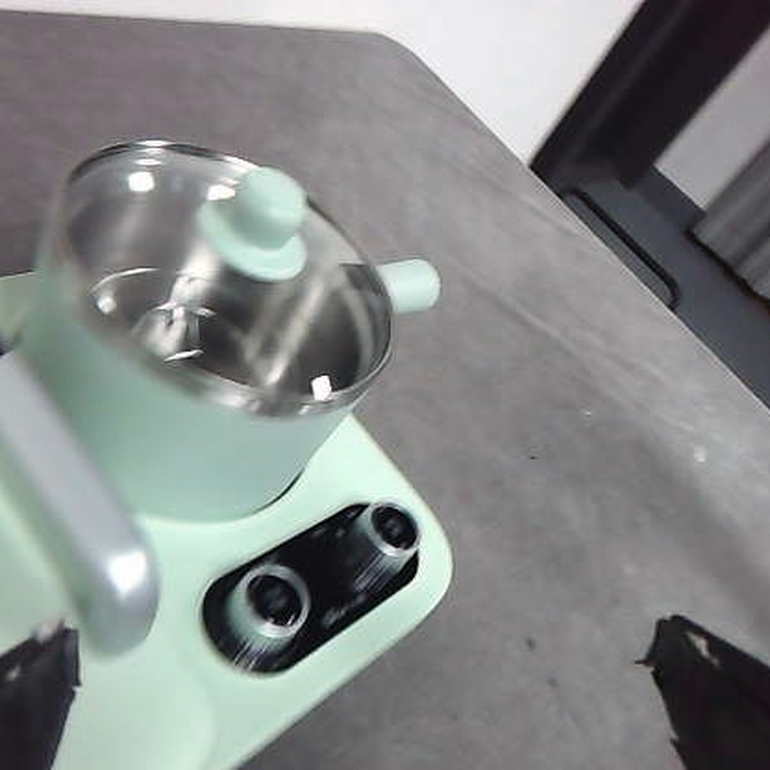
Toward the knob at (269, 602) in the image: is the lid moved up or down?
down
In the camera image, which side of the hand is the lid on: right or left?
left
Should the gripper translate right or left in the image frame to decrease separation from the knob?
left
